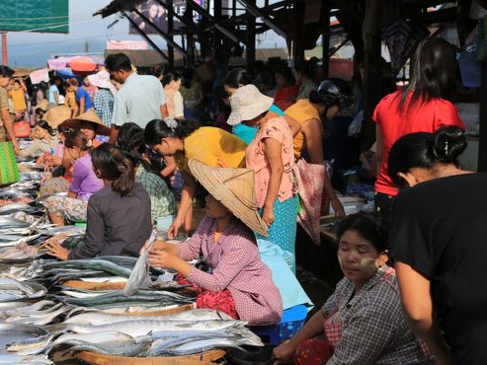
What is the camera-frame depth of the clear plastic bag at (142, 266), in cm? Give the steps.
Edge pixels: (155, 229), (125, 296)
True span across the line of sight ≈ 38.5 cm
Span in pixels = sqrt((155 - 125)^2 + (296 - 229)^2) = 73 px
Focal length ≈ 730 px
Depth = focal length * true span / span in pixels = 730 * 38.5 / 73 = 385.0 cm
